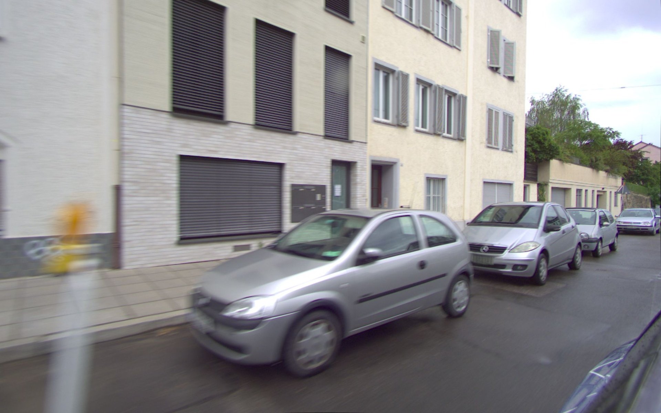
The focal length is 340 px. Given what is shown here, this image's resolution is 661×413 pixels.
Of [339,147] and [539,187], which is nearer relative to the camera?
[339,147]

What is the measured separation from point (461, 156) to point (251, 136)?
31.7 ft

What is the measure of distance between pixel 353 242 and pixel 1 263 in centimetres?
534

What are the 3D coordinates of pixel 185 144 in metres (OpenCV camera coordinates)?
(-2.78, -1.09, 6.74)

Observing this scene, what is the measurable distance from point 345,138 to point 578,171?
2313cm

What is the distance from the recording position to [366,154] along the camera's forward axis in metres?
10.0

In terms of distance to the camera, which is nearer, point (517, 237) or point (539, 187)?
point (517, 237)

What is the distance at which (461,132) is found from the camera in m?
13.8

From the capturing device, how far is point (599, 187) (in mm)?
28608

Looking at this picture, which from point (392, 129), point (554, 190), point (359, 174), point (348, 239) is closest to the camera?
point (348, 239)

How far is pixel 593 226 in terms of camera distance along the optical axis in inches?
400

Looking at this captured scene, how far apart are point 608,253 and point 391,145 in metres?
7.22

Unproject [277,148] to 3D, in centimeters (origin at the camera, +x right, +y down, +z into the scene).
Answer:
(-115, -122, 808)

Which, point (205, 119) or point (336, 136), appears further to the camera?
point (336, 136)

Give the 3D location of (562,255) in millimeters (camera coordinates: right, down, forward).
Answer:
(4942, 1071, 7151)

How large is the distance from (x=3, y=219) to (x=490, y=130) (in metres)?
16.6

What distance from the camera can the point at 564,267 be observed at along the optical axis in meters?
8.12

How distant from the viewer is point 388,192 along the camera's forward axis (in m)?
11.5

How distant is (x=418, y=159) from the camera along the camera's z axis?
12145 mm

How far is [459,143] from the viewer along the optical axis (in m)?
13.9

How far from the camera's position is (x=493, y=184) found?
53.5ft

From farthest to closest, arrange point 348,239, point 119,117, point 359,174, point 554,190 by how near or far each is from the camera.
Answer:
point 554,190 > point 359,174 > point 119,117 > point 348,239

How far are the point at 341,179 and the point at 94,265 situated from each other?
626 cm
